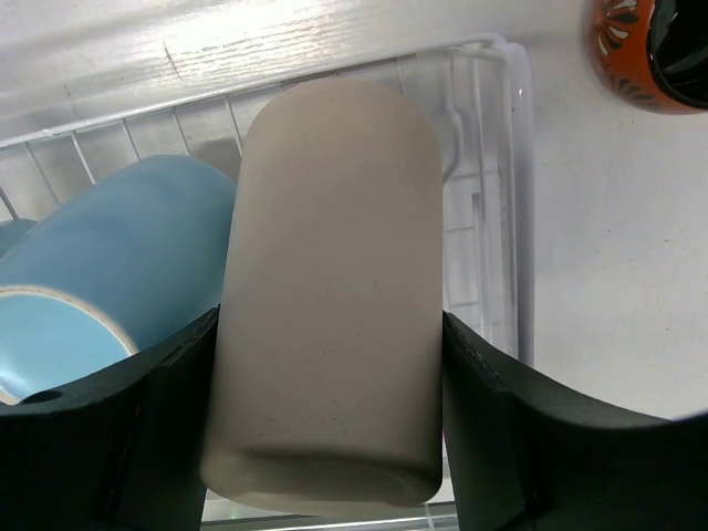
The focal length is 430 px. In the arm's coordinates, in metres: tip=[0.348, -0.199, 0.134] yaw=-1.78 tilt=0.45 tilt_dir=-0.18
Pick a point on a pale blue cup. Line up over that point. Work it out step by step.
Pale blue cup: at (122, 268)
Going straight down, the gripper lands at: (335, 319)
Gap right in the image ≈ -0.069 m
Gap up in the image ≈ 0.020 m
Image right, in the arm's axes = (cos(yaw), sin(yaw)) = (cos(-1.78), sin(-1.78)) = (-0.208, -0.978)
Image up, in the arm's axes = (-sin(yaw), cos(yaw)) = (0.978, -0.208)
Move = gap right × image right + gap up × image up = -0.069 × (-0.208, -0.978) + 0.020 × (0.978, -0.208) = (0.034, 0.063) m
New position = tip + move = (0.348, -0.199) + (0.034, 0.063) = (0.382, -0.136) m
Length of the move = √(0.034² + 0.063²) = 0.072 m
Already lined up (within 0.02 m)? 0.072 ≥ 0.02, so no
